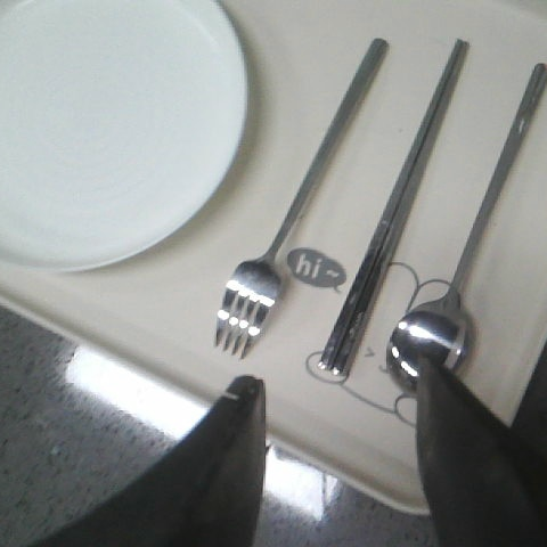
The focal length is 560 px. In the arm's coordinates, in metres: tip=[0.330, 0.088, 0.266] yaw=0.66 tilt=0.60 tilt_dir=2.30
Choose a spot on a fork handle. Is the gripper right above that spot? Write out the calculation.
Fork handle: at (364, 76)
Where the gripper would land: (363, 405)
Gap right in the picture ≈ 0.006 m
Gap up in the picture ≈ 0.170 m
Picture right, in the arm's axes = (cos(yaw), sin(yaw)) = (cos(0.66), sin(0.66)) = (0.790, 0.613)
Picture up, in the arm's axes = (-sin(yaw), cos(yaw)) = (-0.613, 0.790)
Move = gap right · picture right + gap up · picture up = 0.006 · (0.790, 0.613) + 0.170 · (-0.613, 0.790) = (-0.099, 0.138) m
Target = tip + move = (0.330, 0.088) + (-0.099, 0.138) = (0.231, 0.226) m
Distance to move = √((-0.099)² + 0.138²) = 0.170 m
Lined up (within 0.02 m)? 0.170 ≥ 0.02, so no
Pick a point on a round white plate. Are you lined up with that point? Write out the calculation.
Round white plate: at (111, 101)
Where the gripper would land: (363, 405)
Gap right in the picture ≈ -0.130 m
Gap up in the picture ≈ 0.162 m
Picture right, in the arm's axes = (cos(yaw), sin(yaw)) = (cos(0.66), sin(0.66)) = (0.790, 0.613)
Picture up, in the arm's axes = (-sin(yaw), cos(yaw)) = (-0.613, 0.790)
Move = gap right · picture right + gap up · picture up = -0.130 · (0.790, 0.613) + 0.162 · (-0.613, 0.790) = (-0.202, 0.048) m
Target = tip + move = (0.330, 0.088) + (-0.202, 0.048) = (0.128, 0.136) m
Distance to move = √((-0.202)² + 0.048²) = 0.208 m
Lined up (within 0.02 m)? 0.208 ≥ 0.02, so no
